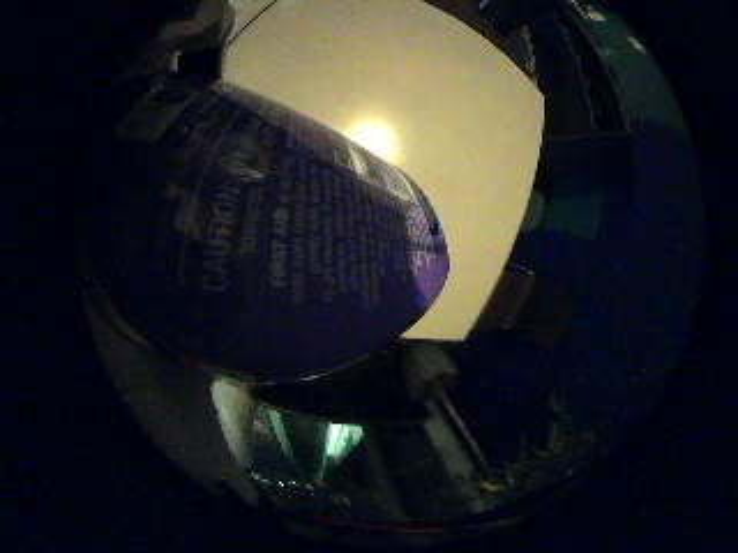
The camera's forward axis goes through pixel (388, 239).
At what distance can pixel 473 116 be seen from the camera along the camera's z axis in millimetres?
297

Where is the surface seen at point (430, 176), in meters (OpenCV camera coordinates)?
(0.070, -0.100, 0.298)

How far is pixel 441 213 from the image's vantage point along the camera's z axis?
0.318 m

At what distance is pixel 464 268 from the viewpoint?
359 mm

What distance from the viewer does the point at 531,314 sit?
3.328 ft

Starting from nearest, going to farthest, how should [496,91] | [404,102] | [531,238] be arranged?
1. [404,102]
2. [496,91]
3. [531,238]

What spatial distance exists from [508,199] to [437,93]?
28.3cm

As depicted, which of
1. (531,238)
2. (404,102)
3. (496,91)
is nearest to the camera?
(404,102)

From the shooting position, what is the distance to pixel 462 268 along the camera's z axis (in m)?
0.357

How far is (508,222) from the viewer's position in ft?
1.215

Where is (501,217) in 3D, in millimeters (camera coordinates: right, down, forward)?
(259, -33, 361)

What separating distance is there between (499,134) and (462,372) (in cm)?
152.7

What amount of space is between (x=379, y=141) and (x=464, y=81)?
25.1 centimetres

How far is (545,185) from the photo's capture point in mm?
1014

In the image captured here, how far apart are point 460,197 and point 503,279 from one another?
2.792 feet

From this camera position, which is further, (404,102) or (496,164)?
(496,164)

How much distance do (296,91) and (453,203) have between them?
35.0 cm

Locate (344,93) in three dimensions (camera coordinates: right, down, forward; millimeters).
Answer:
(-77, -231, 233)

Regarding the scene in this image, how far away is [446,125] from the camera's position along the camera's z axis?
0.287 m

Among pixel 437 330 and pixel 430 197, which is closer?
pixel 430 197

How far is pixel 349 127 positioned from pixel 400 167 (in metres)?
0.106

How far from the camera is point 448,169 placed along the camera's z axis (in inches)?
12.00

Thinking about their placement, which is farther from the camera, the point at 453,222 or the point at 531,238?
the point at 531,238
